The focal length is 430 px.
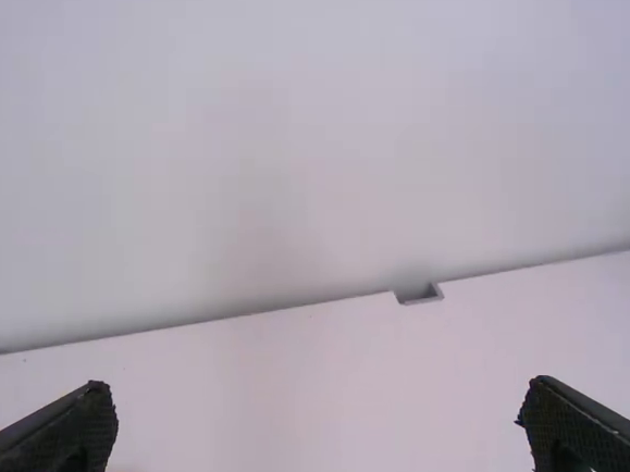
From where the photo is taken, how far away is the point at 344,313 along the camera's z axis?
575 millimetres

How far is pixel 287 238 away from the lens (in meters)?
0.55

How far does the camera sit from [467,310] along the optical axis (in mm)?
575

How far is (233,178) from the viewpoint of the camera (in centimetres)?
48.2

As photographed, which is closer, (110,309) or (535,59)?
(535,59)

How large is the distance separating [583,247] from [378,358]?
1.348 feet

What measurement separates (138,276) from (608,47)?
616 millimetres

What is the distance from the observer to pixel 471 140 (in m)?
0.52

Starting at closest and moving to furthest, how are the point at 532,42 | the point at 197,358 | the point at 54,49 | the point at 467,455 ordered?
the point at 54,49 < the point at 467,455 < the point at 532,42 < the point at 197,358

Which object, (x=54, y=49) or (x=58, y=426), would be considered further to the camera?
(x=54, y=49)

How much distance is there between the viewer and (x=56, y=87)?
1.287 ft

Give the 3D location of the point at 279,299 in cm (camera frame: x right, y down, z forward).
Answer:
(-5.1, 9.1, 60.6)

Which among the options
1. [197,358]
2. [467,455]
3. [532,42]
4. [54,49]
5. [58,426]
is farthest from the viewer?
[197,358]

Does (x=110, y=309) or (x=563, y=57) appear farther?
(x=110, y=309)

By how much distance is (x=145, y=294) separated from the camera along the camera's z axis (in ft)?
1.81

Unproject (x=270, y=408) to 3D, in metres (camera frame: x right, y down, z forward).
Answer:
(-0.050, 0.192, 0.465)

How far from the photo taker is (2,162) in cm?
42.1

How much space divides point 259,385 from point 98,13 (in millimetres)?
403

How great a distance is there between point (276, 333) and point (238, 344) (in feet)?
0.17

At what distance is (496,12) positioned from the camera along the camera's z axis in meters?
0.43

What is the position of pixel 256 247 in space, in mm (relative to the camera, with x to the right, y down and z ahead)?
(-75, 15, 544)

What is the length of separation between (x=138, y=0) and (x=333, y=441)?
0.45 metres

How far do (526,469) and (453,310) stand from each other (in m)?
0.21
